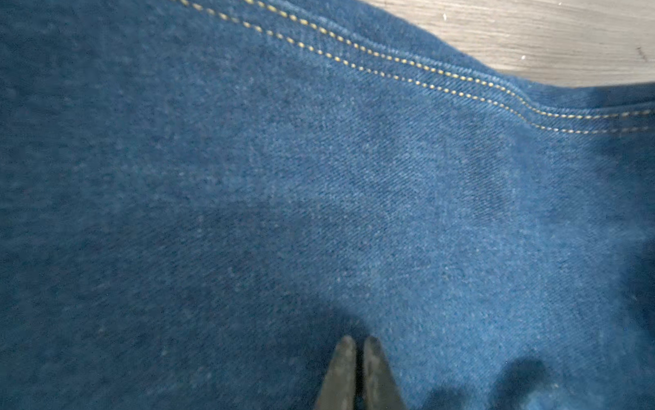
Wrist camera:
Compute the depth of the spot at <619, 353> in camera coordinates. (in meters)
0.103 meters.

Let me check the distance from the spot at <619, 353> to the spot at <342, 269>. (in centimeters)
12.0 centimeters.

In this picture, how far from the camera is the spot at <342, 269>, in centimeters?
9.8 centimeters.

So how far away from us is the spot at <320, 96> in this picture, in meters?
0.097 meters.

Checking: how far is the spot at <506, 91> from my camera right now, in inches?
4.7 inches.

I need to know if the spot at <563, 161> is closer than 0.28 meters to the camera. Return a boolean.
True

